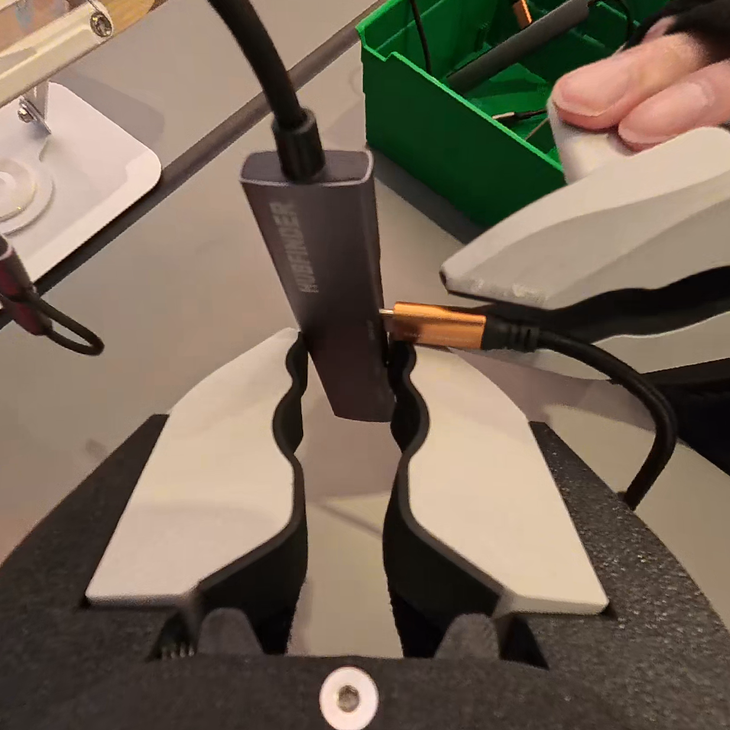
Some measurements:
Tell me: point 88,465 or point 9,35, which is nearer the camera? Of point 88,465 and point 9,35, the camera is closer to point 9,35.
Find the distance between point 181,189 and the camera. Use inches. The distance from the camera to point 181,189 is 15.8 inches.
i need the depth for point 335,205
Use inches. Relative to the camera, point 335,205 sits at a depth of 3.2 inches.
